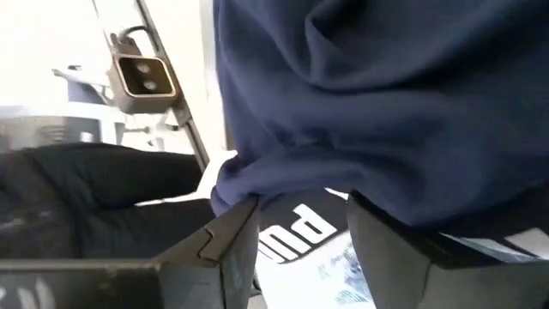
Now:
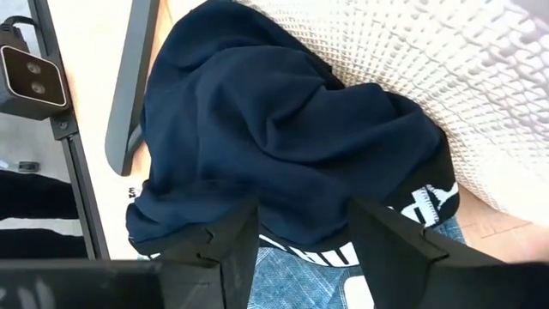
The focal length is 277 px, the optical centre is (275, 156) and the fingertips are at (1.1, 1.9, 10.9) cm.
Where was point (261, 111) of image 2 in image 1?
[294, 10]
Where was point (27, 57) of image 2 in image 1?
[137, 60]
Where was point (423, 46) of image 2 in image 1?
out of view
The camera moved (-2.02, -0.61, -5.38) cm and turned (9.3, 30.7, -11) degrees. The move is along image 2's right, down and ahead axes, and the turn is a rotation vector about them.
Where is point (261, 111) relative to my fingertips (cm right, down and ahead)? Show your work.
Match in image 1: (294, 10)
Lens distortion: small
Corrected for the turn = (294, 10) rotated by (-9.3, -30.7, 11) degrees = (166, 46)
Shift in x = 166 - 261 = -95 px
Pixels from centre = 166 - 275 = -109 px
Depth = (focal length * move right - pixels from centre * move ahead) / shift = (277 * (-2.02) - (-109) * (-5.38)) / (-95) = (-559.54 - 586.42) / (-95) = -1145.96 / (-95) = 12.1 cm
Right of the camera = (x - centre x) * depth / focal length = (261 - 275) * 12.1 / 277 = -0.6 cm
Down from the camera = (y - centre y) * depth / focal length = (111 - 156) * 12.1 / 277 = -2.0 cm
From the fingertips = (right, down, depth) - fingertips = (-0.6, -2.0, 12.1) - (1.1, 1.9, 10.9) = (-1.7, -3.9, 1.2) cm
Between the fingers? no
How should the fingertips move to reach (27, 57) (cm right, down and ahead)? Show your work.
Match in image 1: (137, 60)
Lens distortion: small
Corrected for the turn = (137, 60) rotated by (-9.3, -30.7, 11) degrees = (-92, 15)
Shift in x = -92 - 27 = -119 px
Pixels from centre = -92 - 275 = -367 px
Depth = (focal length * move right - pixels from centre * move ahead) / shift = (277 * (-2.02) - (-367) * (-5.38)) / (-119) = (-559.54 - 1974.46) / (-119) = -2534 / (-119) = 21.3 cm
Right of the camera ~ -19.4 cm
Down from the camera ~ -7.7 cm
From the fingertips = (right, down, depth) - fingertips = (-19.4, -7.7, 21.3) - (1.1, 1.9, 10.9) = (-20.5, -9.6, 10.4) cm
Between the fingers? no
